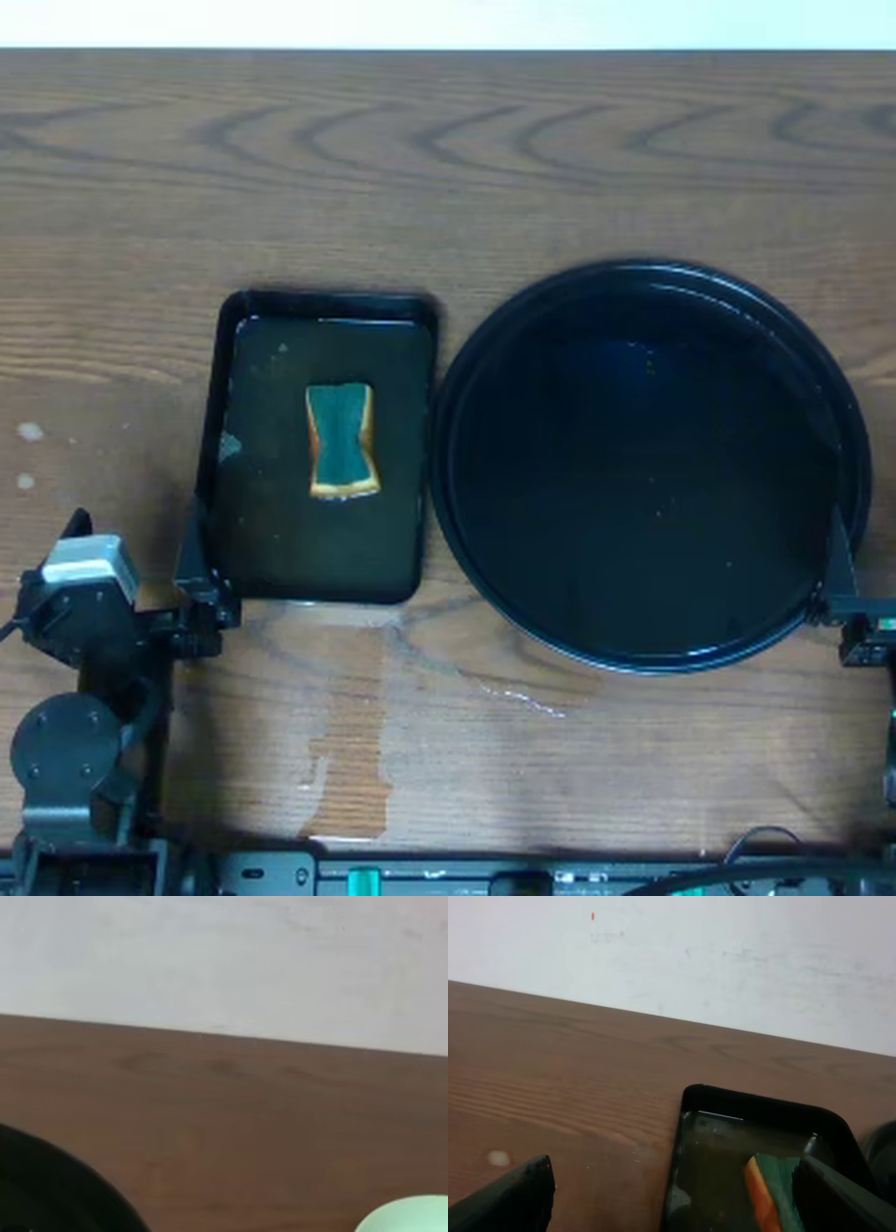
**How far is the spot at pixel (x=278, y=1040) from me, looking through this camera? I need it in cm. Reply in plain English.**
63.7 cm or so.

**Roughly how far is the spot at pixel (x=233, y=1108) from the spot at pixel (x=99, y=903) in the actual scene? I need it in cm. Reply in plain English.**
The distance is about 24.0 cm.

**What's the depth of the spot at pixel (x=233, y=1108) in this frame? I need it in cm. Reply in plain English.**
Its depth is about 48.5 cm.

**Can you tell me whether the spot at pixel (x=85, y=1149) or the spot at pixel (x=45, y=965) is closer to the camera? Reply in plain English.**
The spot at pixel (x=85, y=1149) is the nearer one.

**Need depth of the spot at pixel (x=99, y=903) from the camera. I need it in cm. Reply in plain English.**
The depth is 54.3 cm.

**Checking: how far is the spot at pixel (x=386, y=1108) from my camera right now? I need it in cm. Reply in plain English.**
Roughly 53.4 cm.

